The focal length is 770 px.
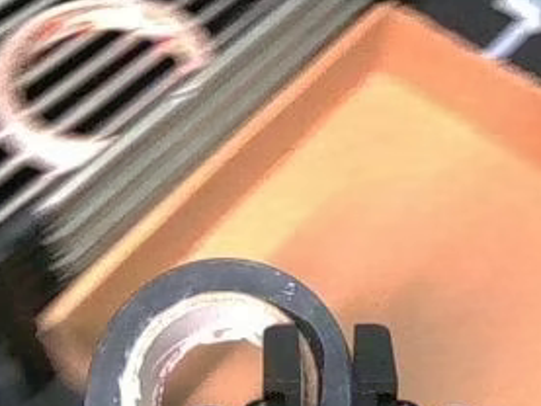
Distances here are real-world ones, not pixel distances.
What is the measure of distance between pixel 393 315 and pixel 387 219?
0.04 m

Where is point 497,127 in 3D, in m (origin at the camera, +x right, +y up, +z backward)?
(0.101, 0.034, -0.337)

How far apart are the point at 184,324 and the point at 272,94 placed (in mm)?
134

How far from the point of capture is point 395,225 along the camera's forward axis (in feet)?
1.04

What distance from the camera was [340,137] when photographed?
34.0cm

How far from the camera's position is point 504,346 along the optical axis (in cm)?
28.9

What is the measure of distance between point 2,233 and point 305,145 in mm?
155

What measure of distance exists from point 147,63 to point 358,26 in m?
0.10

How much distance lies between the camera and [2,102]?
312 mm

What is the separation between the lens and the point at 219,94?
0.27 m

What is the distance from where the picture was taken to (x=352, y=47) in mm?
323

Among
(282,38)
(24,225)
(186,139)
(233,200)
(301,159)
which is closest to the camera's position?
(24,225)

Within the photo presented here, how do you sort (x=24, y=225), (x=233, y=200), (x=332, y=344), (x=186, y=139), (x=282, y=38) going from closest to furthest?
(x=332, y=344) < (x=24, y=225) < (x=186, y=139) < (x=282, y=38) < (x=233, y=200)

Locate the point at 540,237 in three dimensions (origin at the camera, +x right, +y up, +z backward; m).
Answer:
(0.111, -0.014, -0.316)

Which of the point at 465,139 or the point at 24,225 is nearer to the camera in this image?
the point at 24,225

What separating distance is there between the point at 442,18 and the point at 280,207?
144 mm

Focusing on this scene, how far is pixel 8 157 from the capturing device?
1.051 feet

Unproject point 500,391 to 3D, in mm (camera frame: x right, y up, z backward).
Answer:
(82, -67, -280)

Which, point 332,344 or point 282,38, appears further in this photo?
point 282,38

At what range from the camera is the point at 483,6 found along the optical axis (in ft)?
1.28

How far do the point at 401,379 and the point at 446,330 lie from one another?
0.087 feet

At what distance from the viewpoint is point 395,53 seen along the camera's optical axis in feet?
1.14

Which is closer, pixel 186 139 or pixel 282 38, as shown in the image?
pixel 186 139
